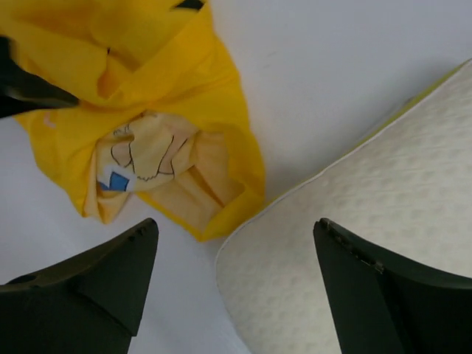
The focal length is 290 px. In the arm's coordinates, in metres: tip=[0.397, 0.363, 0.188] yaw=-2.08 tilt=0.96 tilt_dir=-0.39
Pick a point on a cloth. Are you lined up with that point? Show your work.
Cloth: pixel (158, 130)
Spot straight below the gripper: (261, 217)
Error right in the picture ≈ -0.114 m
Error up in the picture ≈ 0.095 m
Picture right, in the arm's axes = (cos(yaw), sin(yaw)) = (cos(-2.08), sin(-2.08)) = (-0.487, -0.873)
Picture up, in the arm's axes = (-sin(yaw), cos(yaw)) = (0.873, -0.487)
Move = error right × picture right + error up × picture up = -0.114 × (-0.487, -0.873) + 0.095 × (0.873, -0.487) = (0.138, 0.053) m
New position = tip + move = (0.397, 0.363) + (0.138, 0.053) = (0.535, 0.416) m
Length of the move = √(0.138² + 0.053²) = 0.148 m
Lined up (within 0.02 m)? 0.148 ≥ 0.02, so no
